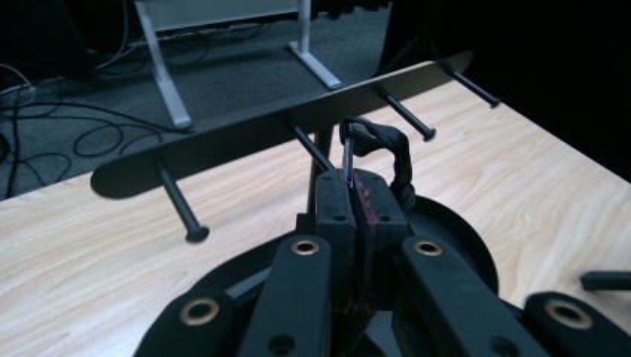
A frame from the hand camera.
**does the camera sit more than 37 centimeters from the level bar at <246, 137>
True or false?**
False

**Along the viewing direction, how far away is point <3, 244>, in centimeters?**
About 30.8 centimeters

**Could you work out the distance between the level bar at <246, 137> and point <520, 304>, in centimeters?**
About 30.6 centimeters

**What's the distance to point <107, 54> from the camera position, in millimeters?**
About 1714 millimeters

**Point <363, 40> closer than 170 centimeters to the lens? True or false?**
False

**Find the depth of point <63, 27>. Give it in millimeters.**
About 1196 millimeters

